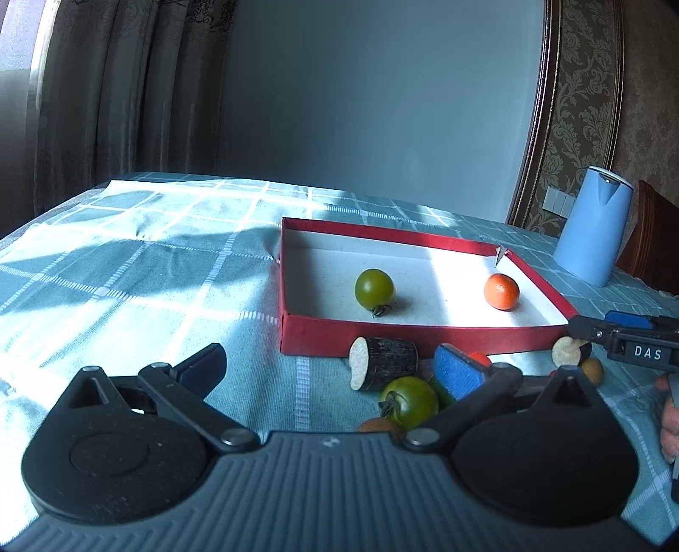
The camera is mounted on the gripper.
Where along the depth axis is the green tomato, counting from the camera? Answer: approximately 0.259 m
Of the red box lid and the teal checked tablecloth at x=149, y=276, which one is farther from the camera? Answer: the teal checked tablecloth
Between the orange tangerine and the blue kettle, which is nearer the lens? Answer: the orange tangerine
